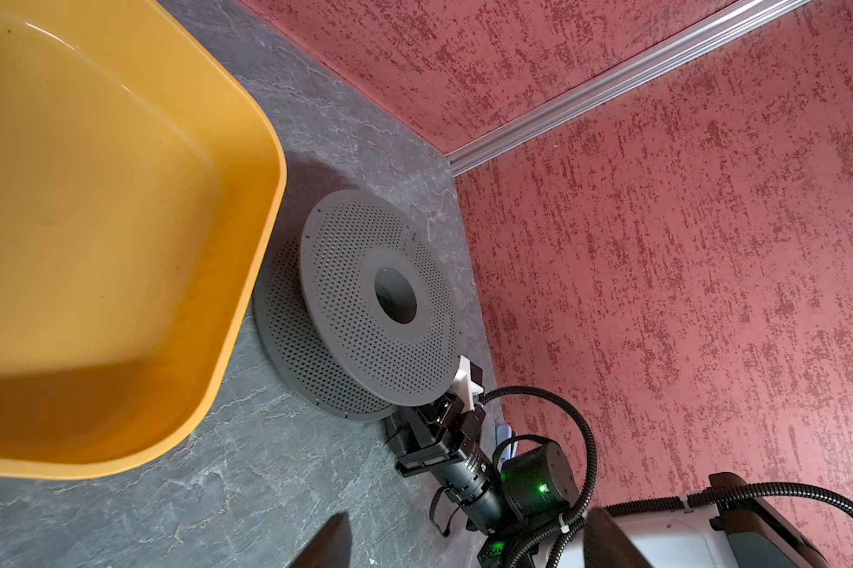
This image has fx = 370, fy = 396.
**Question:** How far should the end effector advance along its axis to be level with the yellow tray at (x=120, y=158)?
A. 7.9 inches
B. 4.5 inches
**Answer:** A

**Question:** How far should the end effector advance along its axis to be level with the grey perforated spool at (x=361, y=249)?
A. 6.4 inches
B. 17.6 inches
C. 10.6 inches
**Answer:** C

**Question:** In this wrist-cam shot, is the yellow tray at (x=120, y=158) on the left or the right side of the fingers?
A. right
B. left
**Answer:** B

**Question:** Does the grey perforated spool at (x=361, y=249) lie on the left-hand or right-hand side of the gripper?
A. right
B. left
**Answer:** B

